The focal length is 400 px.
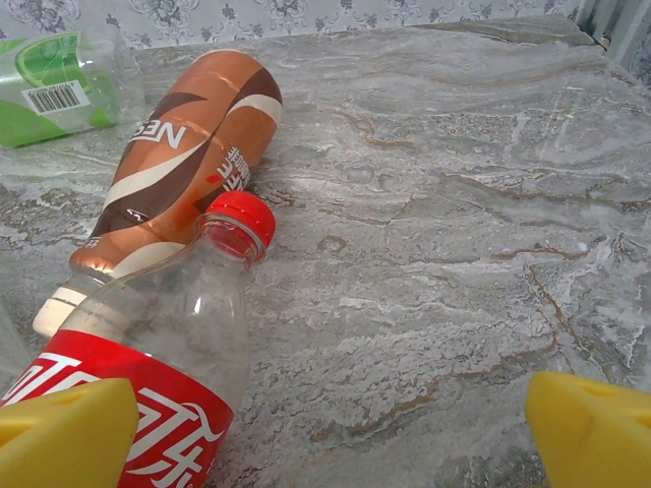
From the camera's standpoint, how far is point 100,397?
81mm

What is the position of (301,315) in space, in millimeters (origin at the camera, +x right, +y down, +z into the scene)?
(-11, 32, 180)

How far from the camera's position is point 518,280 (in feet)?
0.60

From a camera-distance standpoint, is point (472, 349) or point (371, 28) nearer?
point (472, 349)

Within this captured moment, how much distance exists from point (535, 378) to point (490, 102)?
243 millimetres

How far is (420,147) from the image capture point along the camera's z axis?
9.97 inches

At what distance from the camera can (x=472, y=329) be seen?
17.0 cm

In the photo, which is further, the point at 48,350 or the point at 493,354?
the point at 493,354

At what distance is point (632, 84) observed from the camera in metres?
0.29

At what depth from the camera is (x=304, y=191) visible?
233 mm

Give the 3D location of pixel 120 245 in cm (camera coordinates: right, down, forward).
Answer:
(-8.8, 0.0, 16.9)

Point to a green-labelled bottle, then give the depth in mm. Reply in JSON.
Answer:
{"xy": [61, 85], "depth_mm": 252}

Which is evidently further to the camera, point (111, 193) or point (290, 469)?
point (111, 193)

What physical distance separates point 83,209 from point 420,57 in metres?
0.28

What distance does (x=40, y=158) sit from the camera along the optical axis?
10.72 inches

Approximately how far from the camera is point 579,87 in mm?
288

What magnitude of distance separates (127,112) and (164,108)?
0.397 ft

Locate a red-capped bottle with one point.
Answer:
(174, 337)

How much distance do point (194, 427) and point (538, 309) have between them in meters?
0.15

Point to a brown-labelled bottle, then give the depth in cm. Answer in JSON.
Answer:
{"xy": [184, 164], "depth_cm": 18.2}
